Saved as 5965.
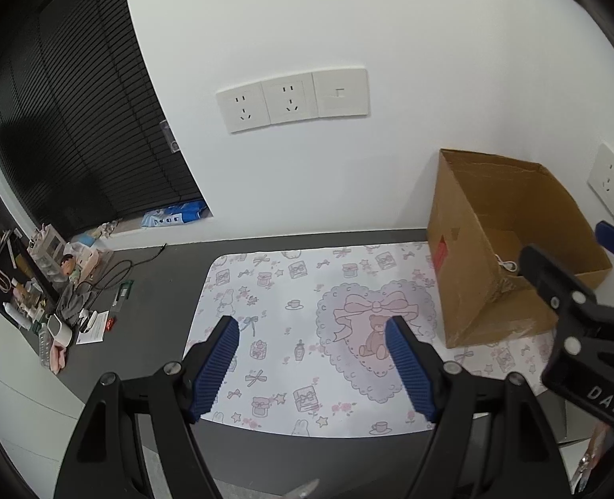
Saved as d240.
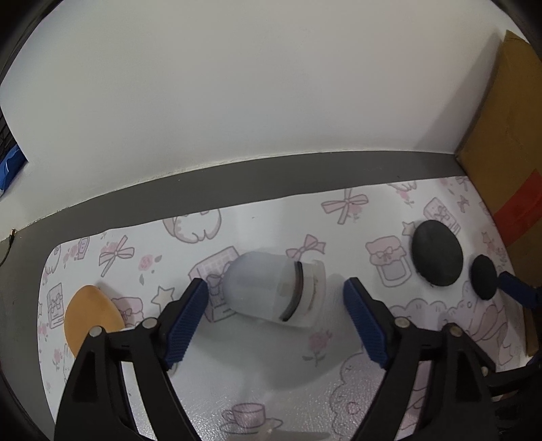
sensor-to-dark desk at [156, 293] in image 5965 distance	56 cm
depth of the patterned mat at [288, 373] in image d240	9 cm
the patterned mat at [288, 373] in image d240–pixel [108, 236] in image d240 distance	17 cm
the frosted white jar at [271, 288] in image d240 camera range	10 cm
